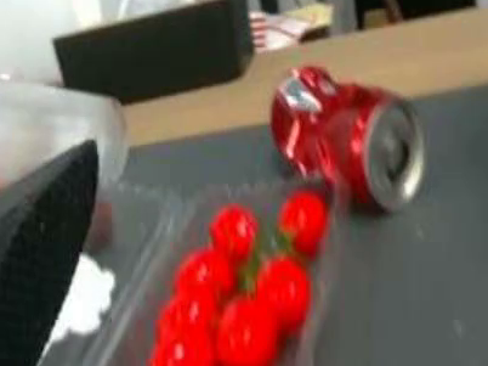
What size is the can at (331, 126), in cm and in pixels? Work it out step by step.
True span ≈ 12.3 cm
Edge pixels: (273, 97), (422, 172)
Span in pixels = √((422 − 273)² + (172 − 97)²) = 167 px
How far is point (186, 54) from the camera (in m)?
0.711
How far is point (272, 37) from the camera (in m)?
1.288
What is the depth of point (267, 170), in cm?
47.4
